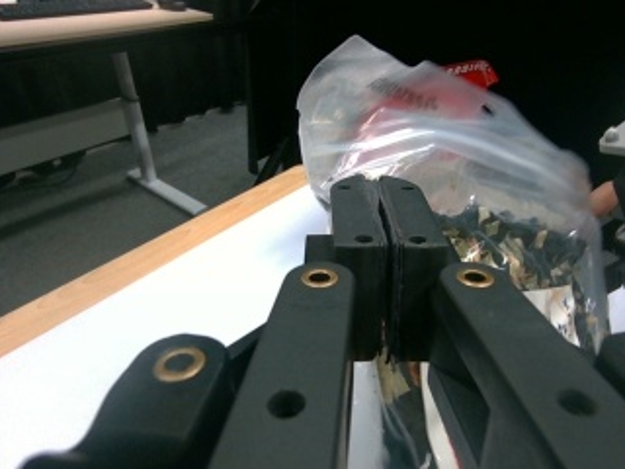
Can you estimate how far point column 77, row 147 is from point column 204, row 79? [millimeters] Approximately 1052 mm
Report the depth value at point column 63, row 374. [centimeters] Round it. Approximately 37 cm
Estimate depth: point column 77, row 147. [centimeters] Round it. Approximately 169 cm
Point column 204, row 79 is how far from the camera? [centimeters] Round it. Approximately 253 cm
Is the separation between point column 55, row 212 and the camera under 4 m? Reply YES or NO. YES
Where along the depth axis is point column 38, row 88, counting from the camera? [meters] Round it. Approximately 1.79 m
